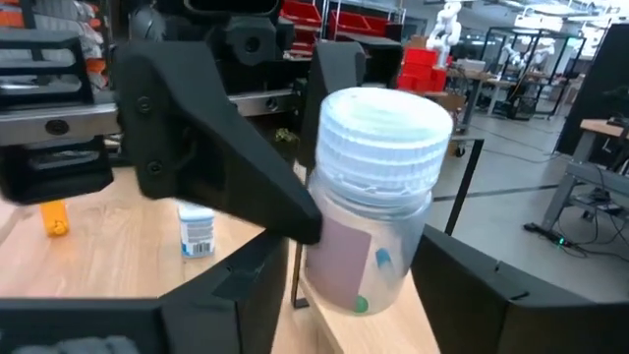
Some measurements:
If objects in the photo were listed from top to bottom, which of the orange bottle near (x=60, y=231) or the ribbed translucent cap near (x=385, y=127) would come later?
the orange bottle
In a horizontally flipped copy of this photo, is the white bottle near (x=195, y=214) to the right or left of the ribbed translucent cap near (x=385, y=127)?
right
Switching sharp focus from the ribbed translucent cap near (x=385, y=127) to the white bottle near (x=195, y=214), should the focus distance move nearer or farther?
farther
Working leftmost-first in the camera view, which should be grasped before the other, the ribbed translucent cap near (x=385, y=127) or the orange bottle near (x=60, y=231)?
the orange bottle
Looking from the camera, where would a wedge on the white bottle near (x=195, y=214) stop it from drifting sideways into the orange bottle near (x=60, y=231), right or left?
left
